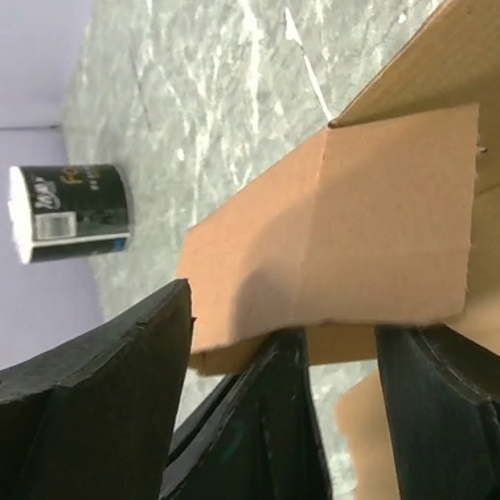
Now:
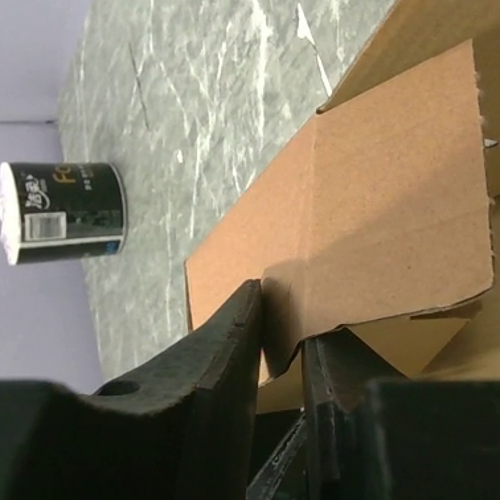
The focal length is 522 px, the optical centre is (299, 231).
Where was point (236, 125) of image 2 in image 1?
[232, 122]
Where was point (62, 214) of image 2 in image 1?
[71, 214]
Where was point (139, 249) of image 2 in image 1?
[145, 245]
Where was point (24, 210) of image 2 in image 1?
[35, 211]
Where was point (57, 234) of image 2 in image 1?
[67, 233]
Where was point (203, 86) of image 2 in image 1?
[200, 88]
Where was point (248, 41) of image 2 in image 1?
[241, 44]
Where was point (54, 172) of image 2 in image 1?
[62, 174]
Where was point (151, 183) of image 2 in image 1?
[154, 181]
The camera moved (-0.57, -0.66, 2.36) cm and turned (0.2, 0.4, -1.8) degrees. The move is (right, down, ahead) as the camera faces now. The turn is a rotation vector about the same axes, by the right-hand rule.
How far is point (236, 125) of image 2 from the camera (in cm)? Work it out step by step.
Match in image 1: (232, 122)
Lens distortion: small
With the camera's turn undone = (232, 122) rotated by (-0.2, -0.4, 1.8) degrees = (232, 122)
Disparity in x = 232 - 236 = -4 px, too small to triangulate
Depth by eye ≈ 36.0 cm
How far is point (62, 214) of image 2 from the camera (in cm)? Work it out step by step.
Match in image 1: (71, 214)
Lens distortion: small
With the camera's turn undone = (71, 214) rotated by (-0.2, -0.4, 1.8) degrees = (67, 209)
Disparity in x = 67 - 62 = 5 px, too small to triangulate
Depth by eye ≈ 49.6 cm
